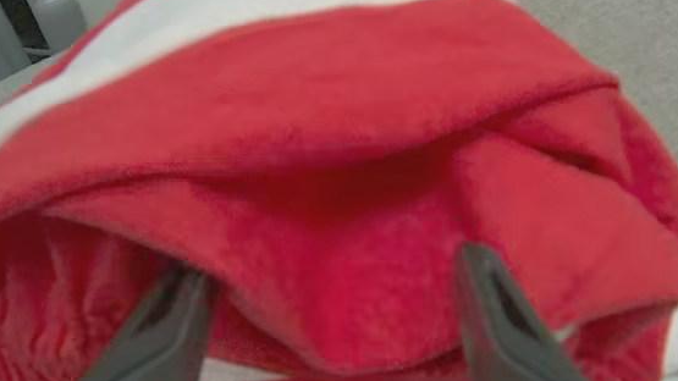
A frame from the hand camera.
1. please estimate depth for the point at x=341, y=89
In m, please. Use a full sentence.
By my estimate, the point at x=341, y=89 is 0.110 meters from the camera.
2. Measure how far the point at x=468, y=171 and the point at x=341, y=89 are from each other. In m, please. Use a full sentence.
The direct distance between the point at x=468, y=171 and the point at x=341, y=89 works out to 0.030 meters.
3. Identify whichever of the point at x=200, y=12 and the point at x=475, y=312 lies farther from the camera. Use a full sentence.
Of the point at x=200, y=12 and the point at x=475, y=312, the one sitting further away is the point at x=200, y=12.
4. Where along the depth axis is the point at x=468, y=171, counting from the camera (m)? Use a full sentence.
The camera depth at the point at x=468, y=171 is 0.117 meters.
